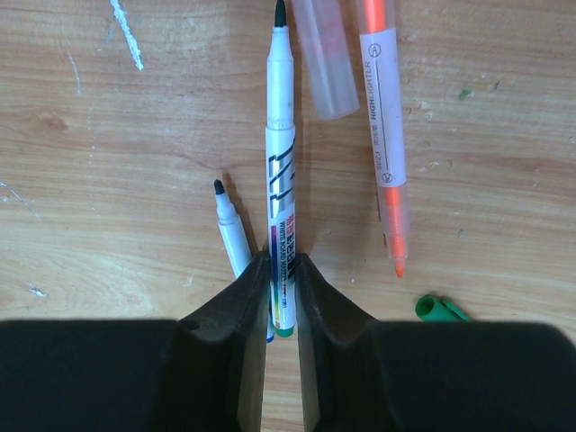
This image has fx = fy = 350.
How far away from the viewer does the spot at pixel 148,110 sit?
[A] 64mm [B] 18mm [C] 122mm [D] 34mm
C

Quick one: the spot at pixel 220,211 nearer the lens than the spot at pixel 174,72?
[A] No [B] Yes
A

Does the camera see the spot at pixel 297,59 at a greater distance than the spot at pixel 193,198?
[A] No [B] Yes
A

For this photo, is the spot at pixel 296,306 or the spot at pixel 311,77 closer to the camera?
[A] the spot at pixel 296,306 [B] the spot at pixel 311,77
B

What distance separates the spot at pixel 174,72 from the spot at pixel 193,198?
[A] 82mm [B] 48mm
B

